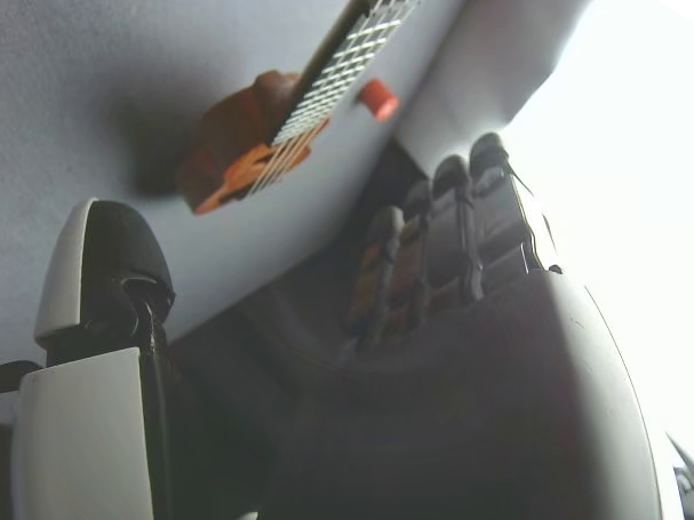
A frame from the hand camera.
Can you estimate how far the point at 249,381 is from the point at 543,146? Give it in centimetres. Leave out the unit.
57.7
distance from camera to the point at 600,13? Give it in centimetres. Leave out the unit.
33.1
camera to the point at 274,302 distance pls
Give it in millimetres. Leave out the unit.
743
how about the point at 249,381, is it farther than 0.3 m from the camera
Yes.
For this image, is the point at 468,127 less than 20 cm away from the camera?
No.
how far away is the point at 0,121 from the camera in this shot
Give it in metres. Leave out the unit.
0.194
